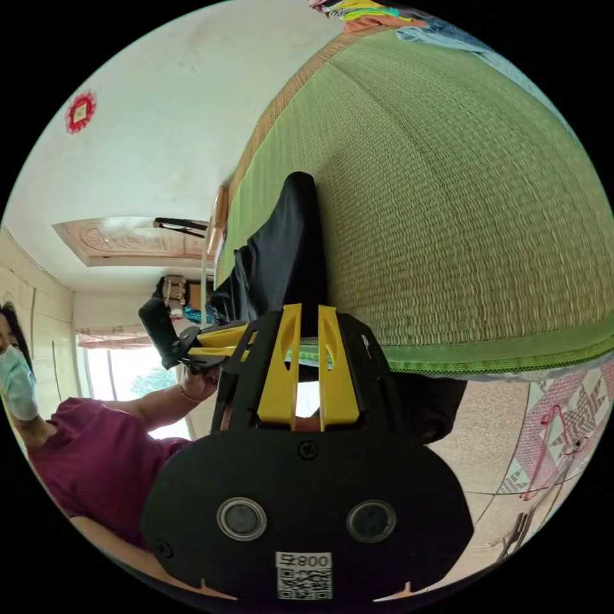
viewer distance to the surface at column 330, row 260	29.1 cm
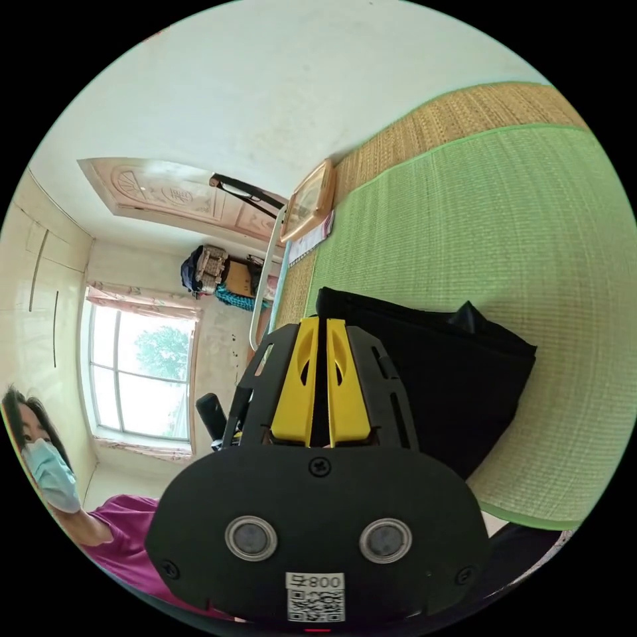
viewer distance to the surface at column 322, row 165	84.1 cm
